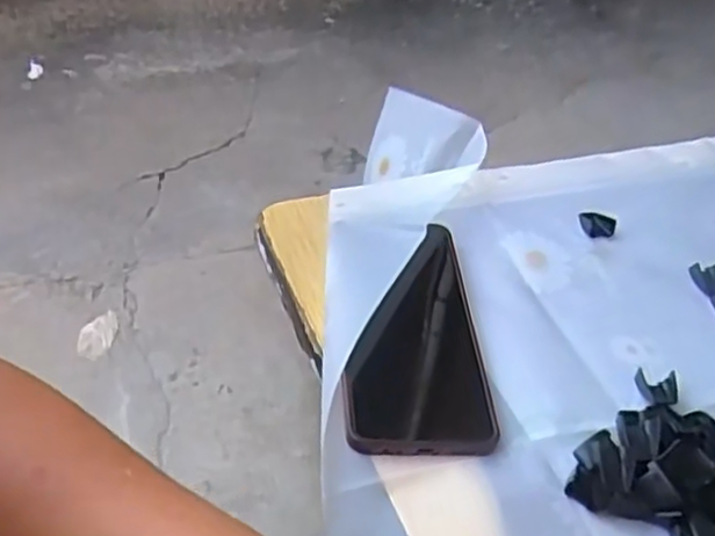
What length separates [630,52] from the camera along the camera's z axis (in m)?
1.56

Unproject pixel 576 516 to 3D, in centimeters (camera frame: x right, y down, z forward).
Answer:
(10.2, 11.7, 37.5)

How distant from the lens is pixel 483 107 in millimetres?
1467

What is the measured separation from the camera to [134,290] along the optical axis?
1053mm

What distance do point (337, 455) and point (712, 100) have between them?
140.7 cm

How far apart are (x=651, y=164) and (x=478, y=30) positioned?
1.10 metres

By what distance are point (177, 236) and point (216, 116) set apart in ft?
0.89

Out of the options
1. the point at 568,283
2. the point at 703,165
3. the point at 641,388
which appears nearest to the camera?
the point at 641,388

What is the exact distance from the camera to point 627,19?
1692mm

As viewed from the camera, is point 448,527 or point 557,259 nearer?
point 448,527

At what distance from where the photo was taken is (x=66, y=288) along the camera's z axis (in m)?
1.04

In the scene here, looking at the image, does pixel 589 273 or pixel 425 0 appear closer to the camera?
pixel 589 273

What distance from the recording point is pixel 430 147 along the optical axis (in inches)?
24.50

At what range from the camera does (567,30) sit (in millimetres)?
1597

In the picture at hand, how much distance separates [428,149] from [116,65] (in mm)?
963

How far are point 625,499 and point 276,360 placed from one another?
0.66m

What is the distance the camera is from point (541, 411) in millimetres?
417

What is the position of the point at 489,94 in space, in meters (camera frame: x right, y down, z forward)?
(0.246, -0.327, 1.480)

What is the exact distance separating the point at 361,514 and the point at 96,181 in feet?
3.10

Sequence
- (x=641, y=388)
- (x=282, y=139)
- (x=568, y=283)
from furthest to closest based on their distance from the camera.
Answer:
(x=282, y=139) → (x=568, y=283) → (x=641, y=388)

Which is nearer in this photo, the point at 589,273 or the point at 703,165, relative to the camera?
the point at 589,273

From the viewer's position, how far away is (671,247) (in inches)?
20.80

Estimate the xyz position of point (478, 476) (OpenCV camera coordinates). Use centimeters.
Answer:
(5.8, 10.2, 38.5)
